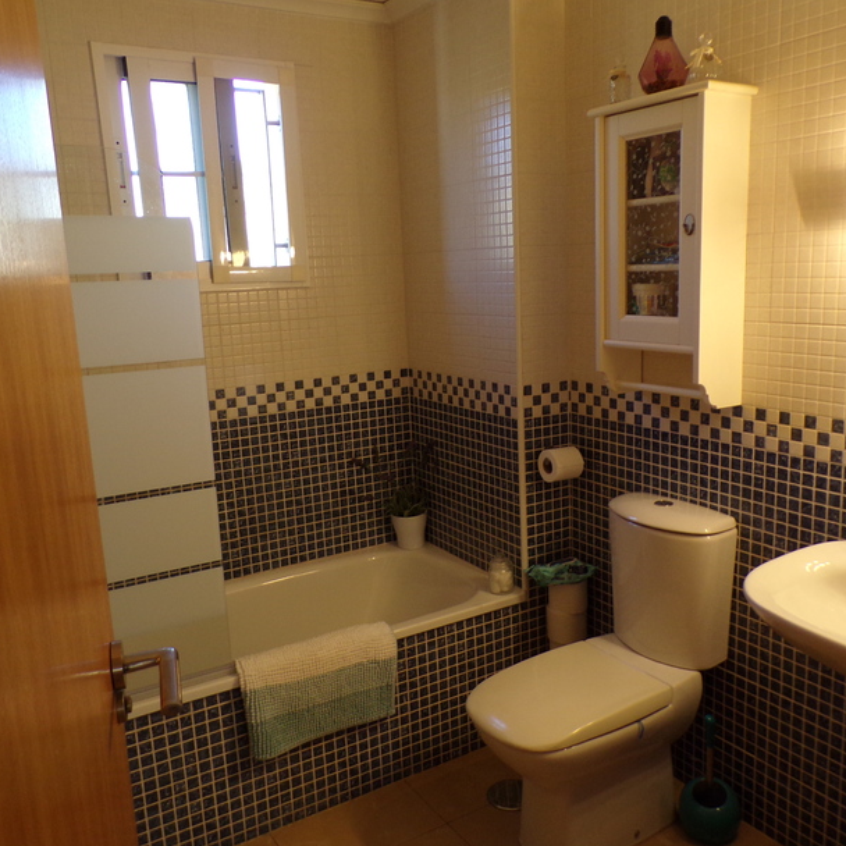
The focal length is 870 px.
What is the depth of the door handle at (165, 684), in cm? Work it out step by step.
Endpoints: (121, 642), (121, 723)
Real size ≈ 8.8 cm
Size in the image = 723 − 642 = 81 px
Depth = focal length × real size / size in the image = 870 × 8.8 / 81 = 94.5 cm
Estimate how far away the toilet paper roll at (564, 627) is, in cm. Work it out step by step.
Endpoints: (551, 608), (552, 649)
Real size ≈ 11.3 cm
Size in the image = √((552 − 551)² + (649 − 608)²) = 41 px
Depth = focal length × real size / size in the image = 870 × 11.3 / 41 = 239.8 cm
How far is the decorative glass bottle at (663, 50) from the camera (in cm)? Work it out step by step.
Endpoints: (663, 15), (663, 91)
Real size ≈ 17.9 cm
Size in the image = 91 − 15 = 76 px
Depth = focal length × real size / size in the image = 870 × 17.9 / 76 = 204.9 cm
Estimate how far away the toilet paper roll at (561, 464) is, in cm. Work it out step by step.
Endpoints: (537, 464), (584, 464)
Real size ≈ 14.0 cm
Size in the image = 584 − 537 = 47 px
Depth = focal length × real size / size in the image = 870 × 14.0 / 47 = 259.1 cm
